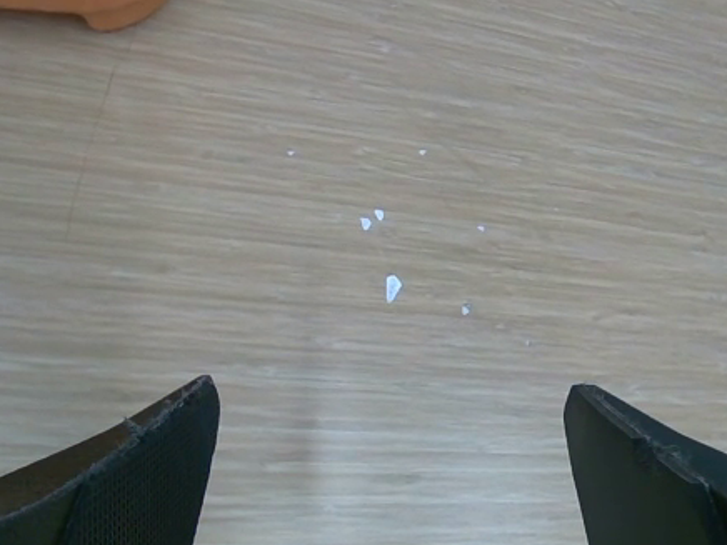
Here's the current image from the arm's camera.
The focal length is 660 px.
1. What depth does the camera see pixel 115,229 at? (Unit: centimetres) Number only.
35.7
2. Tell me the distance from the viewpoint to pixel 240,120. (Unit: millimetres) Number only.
388
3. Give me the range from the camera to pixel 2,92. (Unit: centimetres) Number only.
36.2
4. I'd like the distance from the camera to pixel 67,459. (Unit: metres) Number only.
0.098
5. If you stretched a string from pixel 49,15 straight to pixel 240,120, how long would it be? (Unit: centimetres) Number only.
11.5
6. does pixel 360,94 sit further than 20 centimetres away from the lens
Yes.
